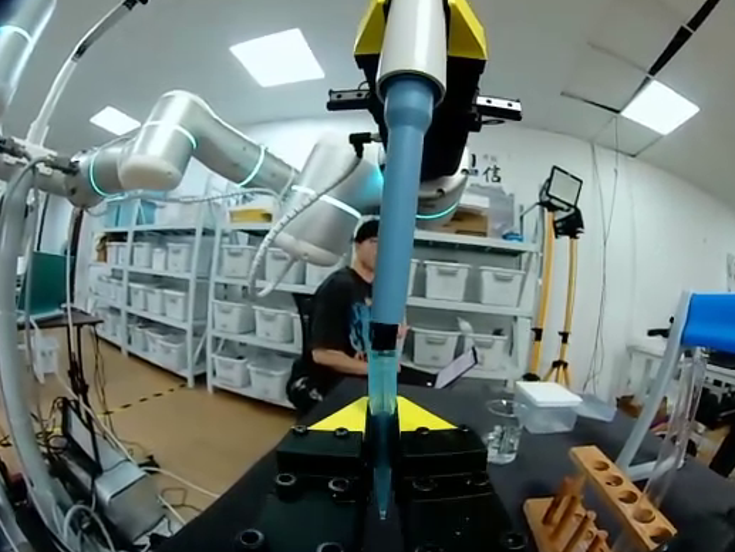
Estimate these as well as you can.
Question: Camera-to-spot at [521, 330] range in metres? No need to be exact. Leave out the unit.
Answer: 2.0

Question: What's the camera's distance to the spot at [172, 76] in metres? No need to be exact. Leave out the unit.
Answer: 1.8

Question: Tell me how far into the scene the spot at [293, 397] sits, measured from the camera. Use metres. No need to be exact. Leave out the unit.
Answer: 1.3

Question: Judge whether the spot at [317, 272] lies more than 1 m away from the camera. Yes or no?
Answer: Yes.

